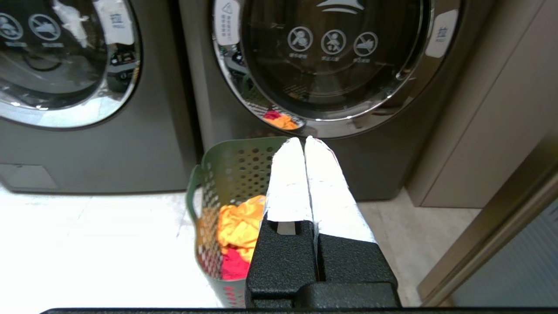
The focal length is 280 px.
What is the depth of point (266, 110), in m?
0.696
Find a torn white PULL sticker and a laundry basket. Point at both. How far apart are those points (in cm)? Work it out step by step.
Torn white PULL sticker: at (119, 33), depth: about 59.5 cm
Laundry basket: at (231, 175), depth: about 77.4 cm
Difference in the image plane: about 37.8 cm
Depth difference = 77.4 - 59.5 = 17.9 cm
Straight-line distance = sqrt(difference in the image plane^2 + depth difference^2) = sqrt(37.8^2 + 17.9^2) = 41.8 cm
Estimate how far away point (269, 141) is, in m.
0.737
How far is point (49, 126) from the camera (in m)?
0.721
